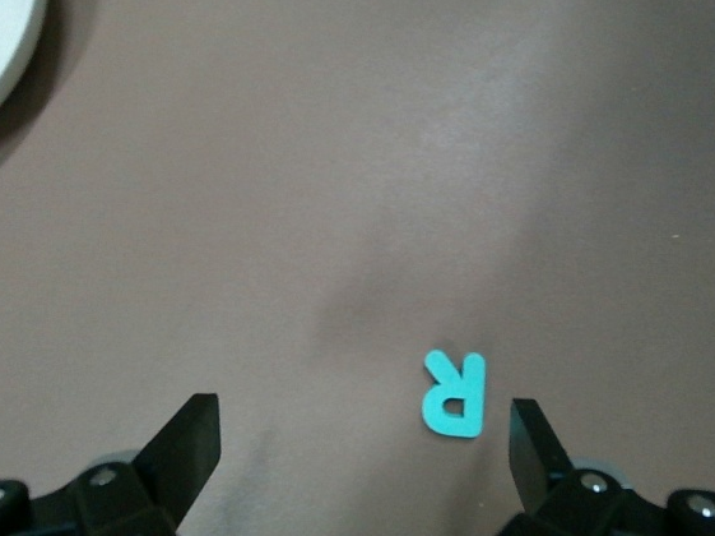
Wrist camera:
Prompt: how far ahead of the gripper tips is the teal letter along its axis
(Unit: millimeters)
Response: 43 millimeters.

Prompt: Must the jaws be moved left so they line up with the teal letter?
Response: No.

